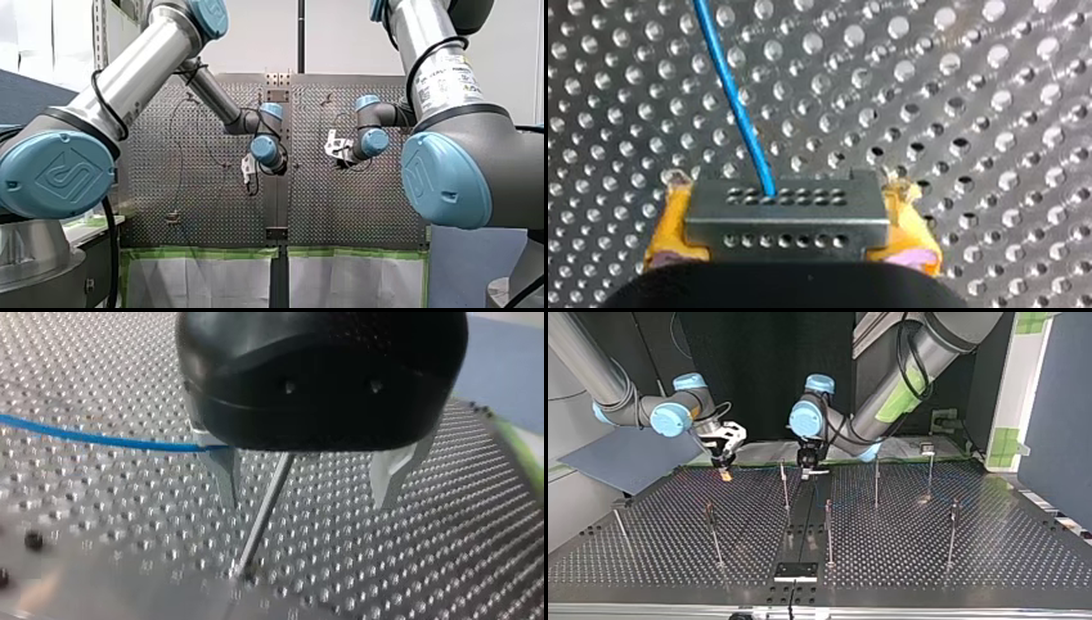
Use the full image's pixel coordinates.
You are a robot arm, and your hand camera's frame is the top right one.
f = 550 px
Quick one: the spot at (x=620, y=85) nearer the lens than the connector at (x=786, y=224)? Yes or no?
no
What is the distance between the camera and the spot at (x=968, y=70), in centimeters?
25.2 cm
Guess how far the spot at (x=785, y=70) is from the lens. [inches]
10.7 in
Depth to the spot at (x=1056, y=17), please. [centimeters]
23.5 cm
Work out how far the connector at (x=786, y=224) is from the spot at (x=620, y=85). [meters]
0.221 m
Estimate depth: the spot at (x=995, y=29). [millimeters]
243 mm
